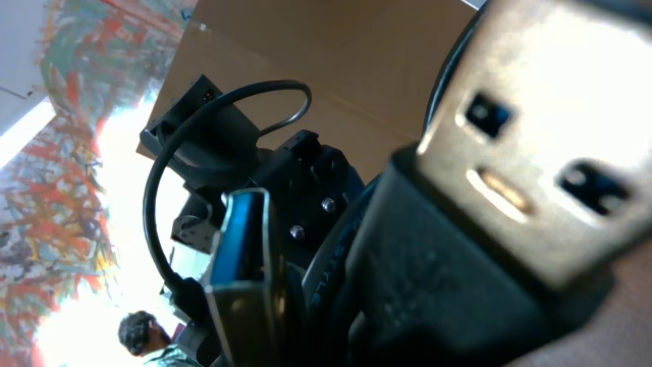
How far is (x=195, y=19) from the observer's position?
3.028 feet

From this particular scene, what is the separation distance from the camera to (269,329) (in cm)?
7.3

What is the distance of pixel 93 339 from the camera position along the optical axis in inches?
114.58

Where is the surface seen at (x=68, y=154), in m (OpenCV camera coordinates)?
(-2.012, -0.217, 2.586)

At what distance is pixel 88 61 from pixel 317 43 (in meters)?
2.36

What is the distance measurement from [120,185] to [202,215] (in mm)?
2870

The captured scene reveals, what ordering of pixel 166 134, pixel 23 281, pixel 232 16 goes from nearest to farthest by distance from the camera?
pixel 166 134 < pixel 232 16 < pixel 23 281

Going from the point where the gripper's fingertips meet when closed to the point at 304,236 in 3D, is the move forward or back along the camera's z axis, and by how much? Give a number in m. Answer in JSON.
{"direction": "forward", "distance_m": 0.079}

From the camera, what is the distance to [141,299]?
9.464 feet

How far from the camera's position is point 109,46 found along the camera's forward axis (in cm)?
245.8

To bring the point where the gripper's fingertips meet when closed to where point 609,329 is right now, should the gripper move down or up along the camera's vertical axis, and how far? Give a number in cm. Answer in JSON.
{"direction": "down", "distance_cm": 13.3}

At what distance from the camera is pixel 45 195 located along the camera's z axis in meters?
2.63

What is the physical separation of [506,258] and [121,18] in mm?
3078

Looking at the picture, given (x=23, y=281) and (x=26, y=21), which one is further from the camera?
(x=23, y=281)

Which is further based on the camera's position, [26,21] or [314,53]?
[26,21]

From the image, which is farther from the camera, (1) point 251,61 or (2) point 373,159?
(2) point 373,159

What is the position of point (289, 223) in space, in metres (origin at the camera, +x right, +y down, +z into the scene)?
(-0.018, 0.023, 0.180)

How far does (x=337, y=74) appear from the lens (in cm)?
98.0

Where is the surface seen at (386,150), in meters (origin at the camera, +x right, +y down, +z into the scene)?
(0.198, -0.099, 1.041)

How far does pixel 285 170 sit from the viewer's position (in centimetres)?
18.4

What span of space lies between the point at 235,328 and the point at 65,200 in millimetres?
3319

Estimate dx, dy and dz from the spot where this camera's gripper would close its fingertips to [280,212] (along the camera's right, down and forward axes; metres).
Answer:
(-0.024, -0.018, 0.091)

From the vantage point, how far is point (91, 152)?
2.60 m

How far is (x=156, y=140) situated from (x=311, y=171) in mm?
134

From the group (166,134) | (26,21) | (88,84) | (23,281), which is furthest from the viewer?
(23,281)

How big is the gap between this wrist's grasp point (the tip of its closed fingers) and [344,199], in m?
0.09

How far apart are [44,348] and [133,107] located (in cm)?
226.5
